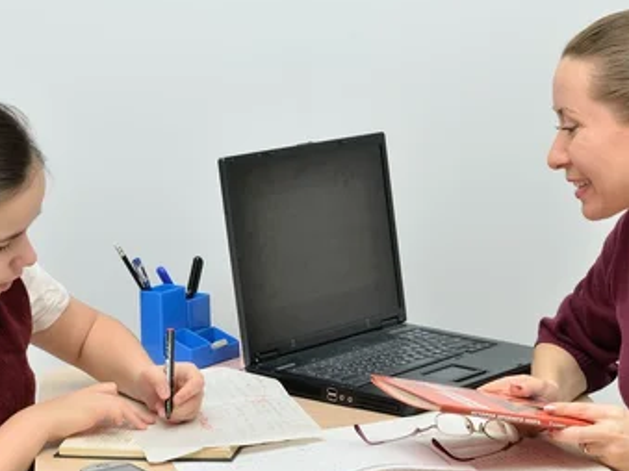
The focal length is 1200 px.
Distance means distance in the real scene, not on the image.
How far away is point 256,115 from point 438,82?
365 mm

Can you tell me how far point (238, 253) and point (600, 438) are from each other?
0.67 m

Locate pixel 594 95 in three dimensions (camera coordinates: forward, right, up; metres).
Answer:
(1.51, 0.35, 0.18)

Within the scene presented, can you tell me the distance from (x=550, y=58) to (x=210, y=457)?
49.7 inches

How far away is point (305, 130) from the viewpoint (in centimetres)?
230

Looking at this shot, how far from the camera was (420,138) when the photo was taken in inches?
92.6

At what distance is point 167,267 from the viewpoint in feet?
7.43

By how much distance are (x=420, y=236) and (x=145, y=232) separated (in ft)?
1.80

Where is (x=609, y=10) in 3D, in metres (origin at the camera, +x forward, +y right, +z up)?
(2.37, 0.58, 0.45)

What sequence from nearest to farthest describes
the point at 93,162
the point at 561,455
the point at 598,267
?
the point at 561,455, the point at 598,267, the point at 93,162

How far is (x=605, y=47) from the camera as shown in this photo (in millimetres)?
1511

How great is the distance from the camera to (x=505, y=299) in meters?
2.46

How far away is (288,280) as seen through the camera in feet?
6.17

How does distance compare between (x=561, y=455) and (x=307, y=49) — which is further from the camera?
(x=307, y=49)

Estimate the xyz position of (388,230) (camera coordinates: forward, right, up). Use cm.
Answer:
(203, 13, 1)

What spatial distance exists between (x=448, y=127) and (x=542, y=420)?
43.7 inches

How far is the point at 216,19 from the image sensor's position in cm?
221

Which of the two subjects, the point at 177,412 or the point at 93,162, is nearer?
the point at 177,412

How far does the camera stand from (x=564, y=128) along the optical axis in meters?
1.56

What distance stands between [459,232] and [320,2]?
0.54 m

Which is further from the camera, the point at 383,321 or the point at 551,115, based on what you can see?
the point at 551,115

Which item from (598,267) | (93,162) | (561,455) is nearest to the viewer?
(561,455)

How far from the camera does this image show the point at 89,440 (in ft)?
4.82
